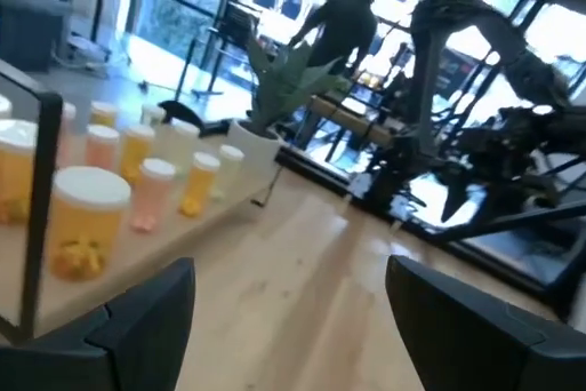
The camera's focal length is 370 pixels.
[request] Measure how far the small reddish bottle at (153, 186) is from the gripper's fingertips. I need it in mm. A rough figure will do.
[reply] 215
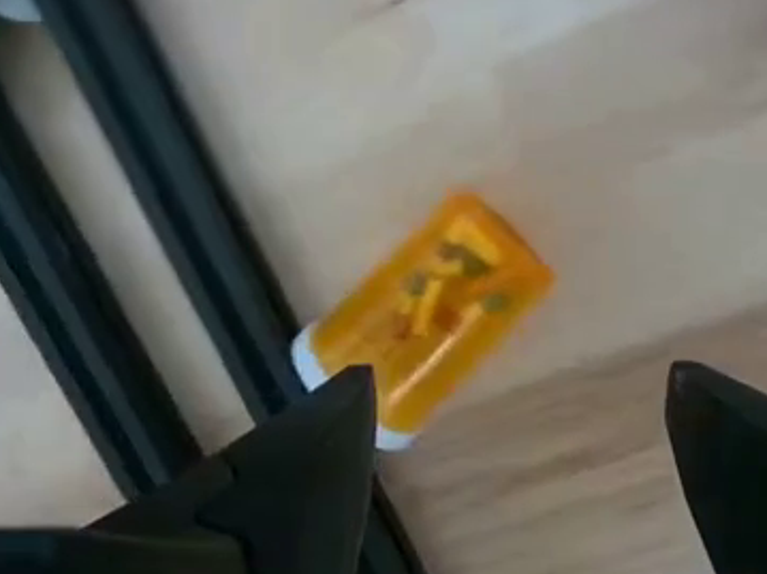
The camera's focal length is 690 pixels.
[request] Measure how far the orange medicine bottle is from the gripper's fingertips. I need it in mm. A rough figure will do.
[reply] 100
